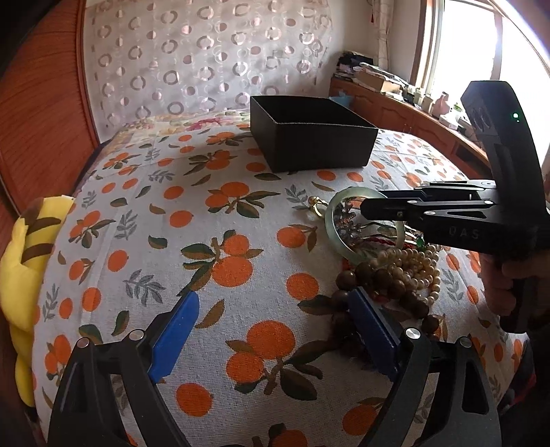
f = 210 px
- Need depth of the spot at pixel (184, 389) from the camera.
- 0.086 m.
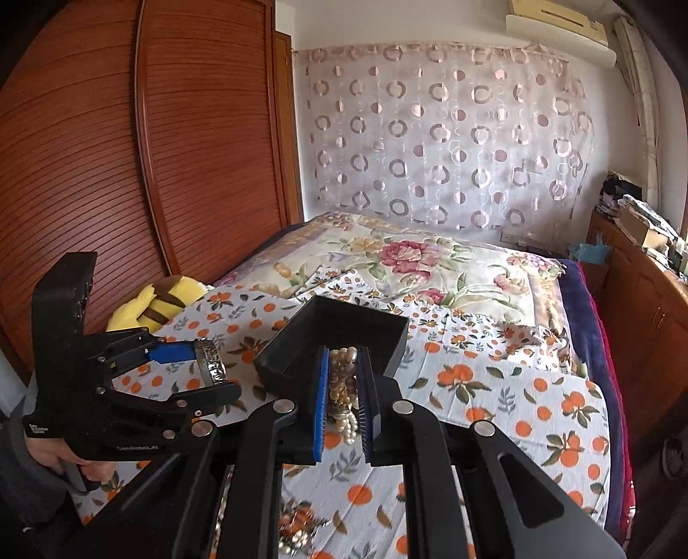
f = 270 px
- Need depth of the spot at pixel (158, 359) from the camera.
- 0.180 m.
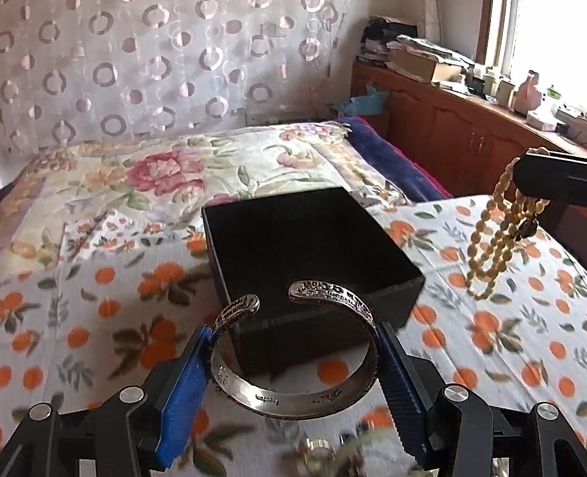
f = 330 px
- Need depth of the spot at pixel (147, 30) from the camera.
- 1.463 m.
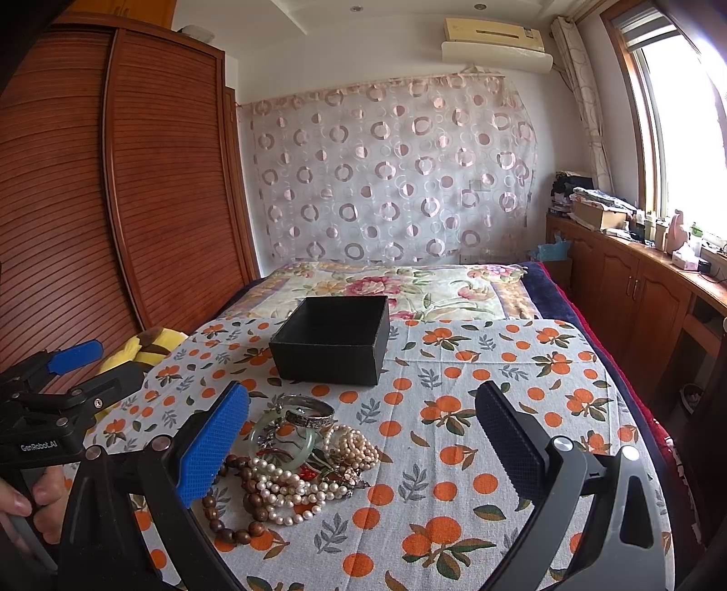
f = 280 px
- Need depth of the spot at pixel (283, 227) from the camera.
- 2.272 m.
